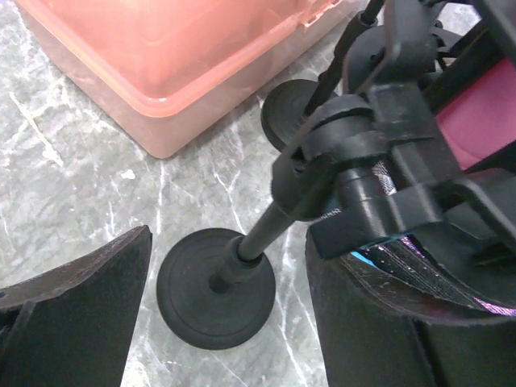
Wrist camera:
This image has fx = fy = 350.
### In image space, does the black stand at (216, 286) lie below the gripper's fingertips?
yes

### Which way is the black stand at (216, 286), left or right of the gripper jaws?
left

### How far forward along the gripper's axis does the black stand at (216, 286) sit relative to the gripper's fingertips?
4.8 cm

